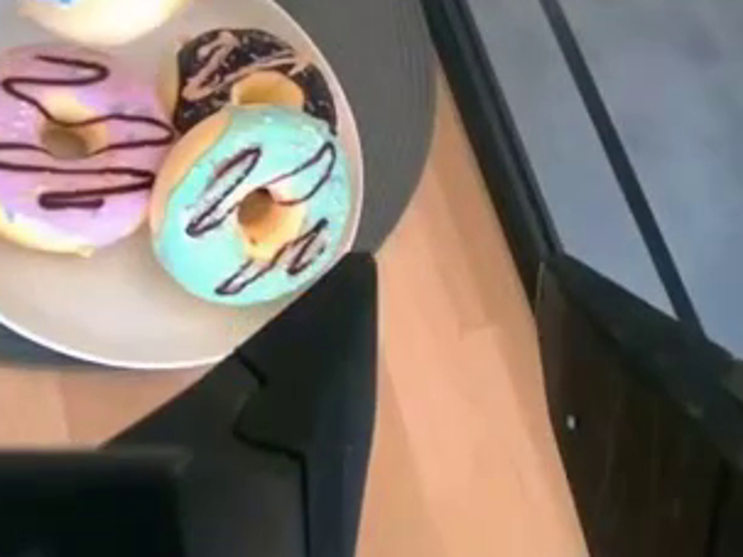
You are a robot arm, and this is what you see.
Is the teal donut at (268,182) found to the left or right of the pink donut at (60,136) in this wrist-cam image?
Right
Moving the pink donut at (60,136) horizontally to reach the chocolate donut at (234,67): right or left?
Right
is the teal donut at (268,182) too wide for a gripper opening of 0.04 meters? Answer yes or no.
Yes
